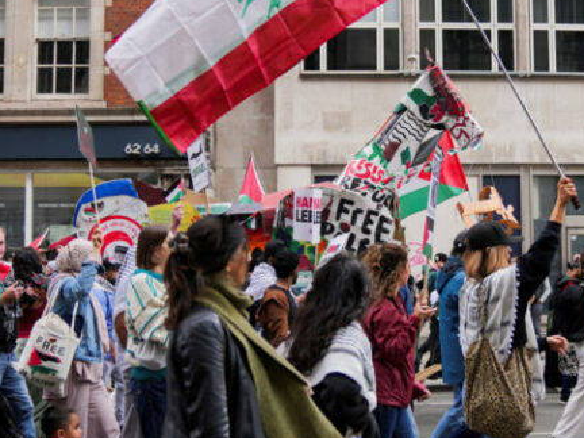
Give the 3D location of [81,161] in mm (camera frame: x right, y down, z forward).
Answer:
(-3991, -1096, 20951)

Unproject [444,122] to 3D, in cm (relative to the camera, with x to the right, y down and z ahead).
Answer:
(127, -81, 897)

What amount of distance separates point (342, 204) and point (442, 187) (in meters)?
3.32

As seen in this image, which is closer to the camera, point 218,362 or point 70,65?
point 218,362

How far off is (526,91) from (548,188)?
79.2 inches

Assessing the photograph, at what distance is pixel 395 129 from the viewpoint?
911 cm

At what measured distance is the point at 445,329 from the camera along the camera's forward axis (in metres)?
7.01

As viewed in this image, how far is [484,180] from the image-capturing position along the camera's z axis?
21219mm

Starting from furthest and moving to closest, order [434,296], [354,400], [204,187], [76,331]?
[434,296], [204,187], [76,331], [354,400]

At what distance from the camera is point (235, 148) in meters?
21.7

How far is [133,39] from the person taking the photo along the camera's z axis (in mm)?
6763

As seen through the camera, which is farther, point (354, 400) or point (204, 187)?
point (204, 187)

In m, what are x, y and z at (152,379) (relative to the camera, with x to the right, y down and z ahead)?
(-0.83, 0.95, 6.50)

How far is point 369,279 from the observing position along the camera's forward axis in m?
5.22

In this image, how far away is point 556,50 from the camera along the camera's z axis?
21.6m

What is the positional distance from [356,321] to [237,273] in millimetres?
1017

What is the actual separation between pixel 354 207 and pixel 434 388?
650 cm

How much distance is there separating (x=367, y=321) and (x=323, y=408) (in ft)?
3.70

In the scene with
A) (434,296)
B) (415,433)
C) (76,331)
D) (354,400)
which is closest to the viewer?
(354,400)

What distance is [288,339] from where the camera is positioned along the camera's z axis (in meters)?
5.77

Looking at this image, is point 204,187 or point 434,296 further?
point 434,296

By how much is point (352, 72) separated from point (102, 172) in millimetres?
5221

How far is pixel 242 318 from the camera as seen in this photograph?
13.9ft
